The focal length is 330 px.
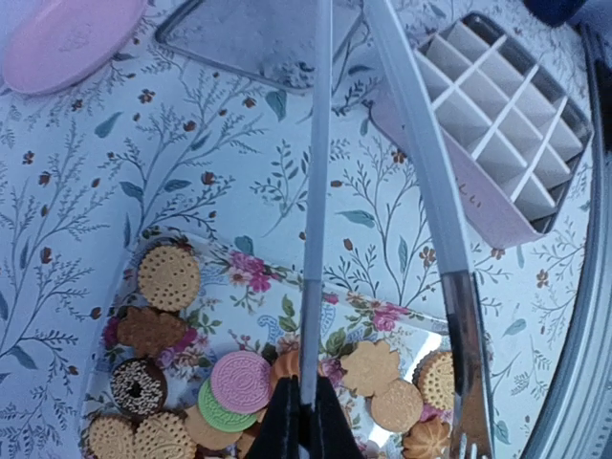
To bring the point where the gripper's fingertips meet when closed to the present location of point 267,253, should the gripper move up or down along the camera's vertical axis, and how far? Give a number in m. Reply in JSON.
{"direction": "up", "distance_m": 0.030}

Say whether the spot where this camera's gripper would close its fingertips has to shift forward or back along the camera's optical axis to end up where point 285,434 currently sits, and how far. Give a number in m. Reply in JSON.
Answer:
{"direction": "back", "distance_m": 0.031}

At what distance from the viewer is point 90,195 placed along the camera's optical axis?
0.786 feet

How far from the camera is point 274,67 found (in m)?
0.277

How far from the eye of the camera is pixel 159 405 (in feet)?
0.628

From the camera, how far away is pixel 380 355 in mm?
213

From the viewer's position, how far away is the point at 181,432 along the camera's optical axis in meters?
0.187

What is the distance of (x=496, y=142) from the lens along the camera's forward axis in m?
0.219

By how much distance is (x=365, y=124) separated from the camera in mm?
272

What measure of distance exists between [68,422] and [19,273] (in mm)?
140

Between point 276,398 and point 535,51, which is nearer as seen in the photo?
point 276,398

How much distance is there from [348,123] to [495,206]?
0.458 feet

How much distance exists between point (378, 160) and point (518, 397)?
0.834 feet

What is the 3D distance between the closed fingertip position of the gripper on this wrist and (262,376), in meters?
0.125

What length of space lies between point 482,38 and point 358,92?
165mm

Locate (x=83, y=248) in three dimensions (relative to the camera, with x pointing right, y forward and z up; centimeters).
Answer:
(-18.3, 22.9, -1.9)

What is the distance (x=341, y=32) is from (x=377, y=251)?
0.225m

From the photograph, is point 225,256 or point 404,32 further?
point 404,32

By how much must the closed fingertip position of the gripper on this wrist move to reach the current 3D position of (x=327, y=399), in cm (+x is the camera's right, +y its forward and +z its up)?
(0.6, -1.7, 0.6)

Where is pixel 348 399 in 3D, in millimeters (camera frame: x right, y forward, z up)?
(33, 215, -128)

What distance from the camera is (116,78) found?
268mm

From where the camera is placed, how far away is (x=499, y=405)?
22.3 centimetres

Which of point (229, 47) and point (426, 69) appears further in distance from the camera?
point (229, 47)

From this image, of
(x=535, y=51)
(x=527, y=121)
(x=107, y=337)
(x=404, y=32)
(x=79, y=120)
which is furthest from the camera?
(x=535, y=51)

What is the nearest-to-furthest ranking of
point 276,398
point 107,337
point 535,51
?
point 276,398, point 107,337, point 535,51

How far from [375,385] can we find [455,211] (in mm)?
174

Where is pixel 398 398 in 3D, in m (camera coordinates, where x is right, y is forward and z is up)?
(0.070, 0.212, -0.128)
